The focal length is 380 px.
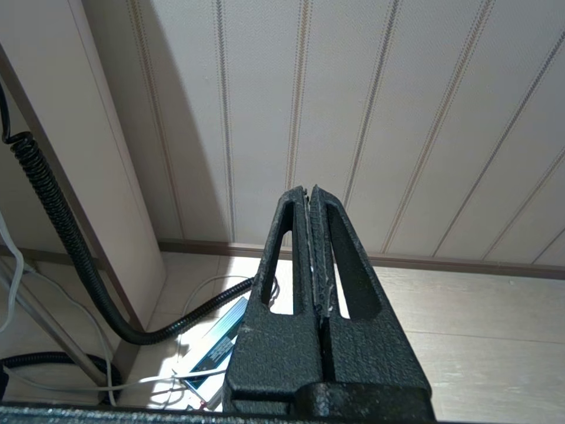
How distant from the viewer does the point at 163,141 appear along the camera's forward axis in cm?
73.1

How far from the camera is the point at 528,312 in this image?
0.94 m

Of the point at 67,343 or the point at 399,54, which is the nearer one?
the point at 399,54

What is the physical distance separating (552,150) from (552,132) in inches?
1.69

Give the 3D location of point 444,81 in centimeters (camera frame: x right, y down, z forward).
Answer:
(24.7, -20.0, 58.9)

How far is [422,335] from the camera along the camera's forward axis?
89.3 centimetres

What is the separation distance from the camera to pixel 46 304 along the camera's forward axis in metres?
0.93

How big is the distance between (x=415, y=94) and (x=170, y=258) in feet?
2.39

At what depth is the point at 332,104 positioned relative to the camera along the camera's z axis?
2.092ft

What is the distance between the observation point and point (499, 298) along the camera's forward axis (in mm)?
963

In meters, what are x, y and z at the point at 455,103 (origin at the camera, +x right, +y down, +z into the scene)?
(0.277, -0.175, 0.617)

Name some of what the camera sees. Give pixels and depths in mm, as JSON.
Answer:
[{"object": "small power brick", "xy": [219, 347], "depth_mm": 815}, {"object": "panelled wall", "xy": [425, 118], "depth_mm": 643}]

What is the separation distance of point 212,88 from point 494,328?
0.83 meters

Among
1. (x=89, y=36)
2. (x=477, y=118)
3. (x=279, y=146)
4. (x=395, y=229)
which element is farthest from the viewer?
(x=395, y=229)

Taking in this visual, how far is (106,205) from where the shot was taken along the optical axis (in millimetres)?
622

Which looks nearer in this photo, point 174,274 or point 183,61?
point 183,61

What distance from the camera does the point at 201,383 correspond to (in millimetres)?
778

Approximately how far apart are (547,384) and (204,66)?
94.4cm
